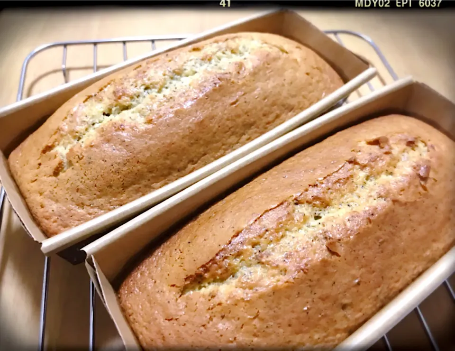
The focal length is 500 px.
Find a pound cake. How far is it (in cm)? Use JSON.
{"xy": [162, 123], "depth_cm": 23.3}
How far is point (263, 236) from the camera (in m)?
0.201
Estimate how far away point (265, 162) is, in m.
0.232
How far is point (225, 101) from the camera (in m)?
0.242
